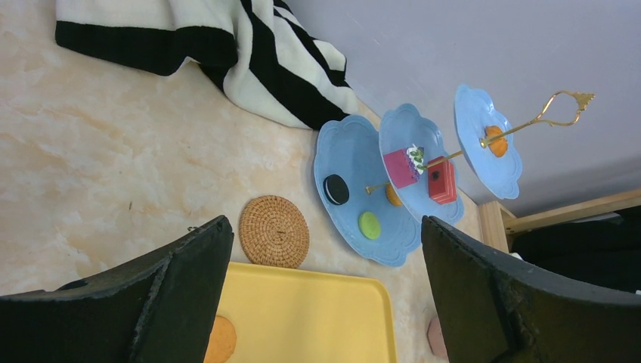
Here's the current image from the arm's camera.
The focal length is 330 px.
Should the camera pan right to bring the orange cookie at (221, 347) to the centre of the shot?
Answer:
no
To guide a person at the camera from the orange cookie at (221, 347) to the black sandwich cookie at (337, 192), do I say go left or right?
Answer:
right
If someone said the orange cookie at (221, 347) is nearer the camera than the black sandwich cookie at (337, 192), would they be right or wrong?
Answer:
right
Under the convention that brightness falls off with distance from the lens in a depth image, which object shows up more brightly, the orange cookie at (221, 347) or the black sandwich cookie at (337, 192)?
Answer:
the orange cookie
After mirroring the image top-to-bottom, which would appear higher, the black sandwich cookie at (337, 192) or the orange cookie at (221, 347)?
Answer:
the orange cookie
